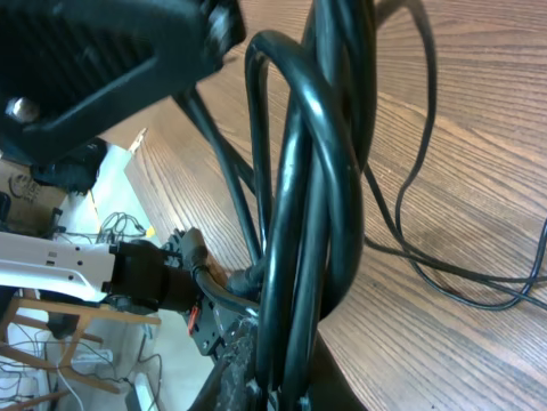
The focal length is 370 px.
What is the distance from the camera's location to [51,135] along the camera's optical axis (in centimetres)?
11.0

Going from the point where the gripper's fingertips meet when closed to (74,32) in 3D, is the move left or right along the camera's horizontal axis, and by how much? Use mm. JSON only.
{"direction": "left", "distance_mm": 51}

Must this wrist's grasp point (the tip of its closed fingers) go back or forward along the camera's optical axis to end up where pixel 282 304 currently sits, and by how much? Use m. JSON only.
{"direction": "back", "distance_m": 0.025}

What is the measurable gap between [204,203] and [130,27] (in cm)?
61.6

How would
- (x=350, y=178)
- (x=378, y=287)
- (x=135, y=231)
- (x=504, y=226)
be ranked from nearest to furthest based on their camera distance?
(x=350, y=178)
(x=504, y=226)
(x=378, y=287)
(x=135, y=231)

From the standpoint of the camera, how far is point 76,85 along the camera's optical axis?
100 mm

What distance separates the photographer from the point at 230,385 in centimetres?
6.4

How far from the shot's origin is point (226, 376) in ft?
0.22

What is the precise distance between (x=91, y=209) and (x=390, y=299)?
11.442ft

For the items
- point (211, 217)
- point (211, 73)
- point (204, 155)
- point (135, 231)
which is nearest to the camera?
point (211, 73)

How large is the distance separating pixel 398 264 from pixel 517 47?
27.0cm

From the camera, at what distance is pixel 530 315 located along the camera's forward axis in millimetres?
301

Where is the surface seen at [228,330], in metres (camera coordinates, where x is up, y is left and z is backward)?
(-0.167, 0.059, -0.497)

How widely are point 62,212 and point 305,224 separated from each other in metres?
4.44

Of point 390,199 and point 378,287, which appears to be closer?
point 378,287

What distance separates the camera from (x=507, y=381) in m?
0.30

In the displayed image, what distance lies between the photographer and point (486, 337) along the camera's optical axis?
0.32 m

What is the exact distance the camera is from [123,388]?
2.06 meters

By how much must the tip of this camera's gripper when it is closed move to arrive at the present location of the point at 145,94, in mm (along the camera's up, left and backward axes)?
(63, 37, 0)

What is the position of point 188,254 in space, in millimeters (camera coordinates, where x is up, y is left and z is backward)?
(-76, 132, -588)

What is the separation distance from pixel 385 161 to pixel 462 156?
0.297ft

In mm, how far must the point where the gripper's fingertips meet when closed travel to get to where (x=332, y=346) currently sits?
353

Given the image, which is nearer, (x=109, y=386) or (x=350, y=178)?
(x=350, y=178)

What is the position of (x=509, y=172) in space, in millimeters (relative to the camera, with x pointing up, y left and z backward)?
(32, -232, -349)

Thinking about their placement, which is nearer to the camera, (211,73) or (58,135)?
(211,73)

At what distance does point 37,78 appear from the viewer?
10.0 centimetres

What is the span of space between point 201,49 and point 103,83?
0.107 ft
